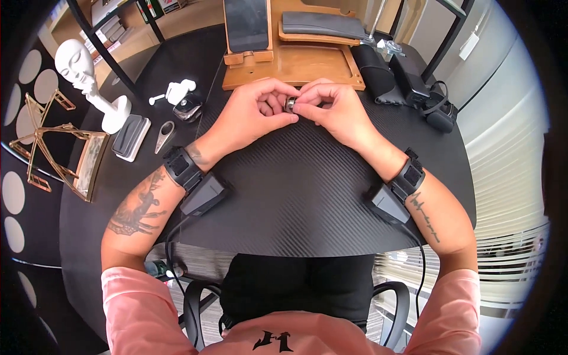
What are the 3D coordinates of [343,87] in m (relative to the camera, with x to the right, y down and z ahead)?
(0.084, -0.112, 0.207)

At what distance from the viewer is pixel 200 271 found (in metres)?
0.887

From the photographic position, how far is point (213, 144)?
8.73 inches

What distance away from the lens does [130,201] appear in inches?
7.43

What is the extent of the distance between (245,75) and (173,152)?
20.3cm

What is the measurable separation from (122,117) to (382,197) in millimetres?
518

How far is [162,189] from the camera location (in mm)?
208

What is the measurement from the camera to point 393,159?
20.1 cm

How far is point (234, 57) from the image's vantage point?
282mm

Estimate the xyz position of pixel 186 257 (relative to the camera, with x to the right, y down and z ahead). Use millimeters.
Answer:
(-572, 519, 949)

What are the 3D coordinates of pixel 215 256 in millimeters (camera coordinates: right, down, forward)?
(-379, 495, 980)

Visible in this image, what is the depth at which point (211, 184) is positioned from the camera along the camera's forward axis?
0.717 feet

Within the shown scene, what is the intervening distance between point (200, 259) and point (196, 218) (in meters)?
0.894

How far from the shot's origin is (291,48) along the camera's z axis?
33.5cm

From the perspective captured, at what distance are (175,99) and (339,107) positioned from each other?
0.309 m

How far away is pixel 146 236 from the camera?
0.197 meters

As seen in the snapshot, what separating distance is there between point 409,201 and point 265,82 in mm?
256

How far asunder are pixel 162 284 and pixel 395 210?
1.144ft
